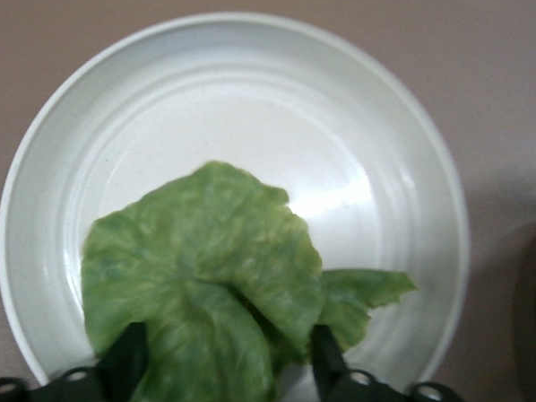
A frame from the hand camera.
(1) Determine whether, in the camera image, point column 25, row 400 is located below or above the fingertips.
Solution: below
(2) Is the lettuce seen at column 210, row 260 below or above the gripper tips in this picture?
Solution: above
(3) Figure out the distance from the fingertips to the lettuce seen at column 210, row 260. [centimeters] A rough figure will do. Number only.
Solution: 5
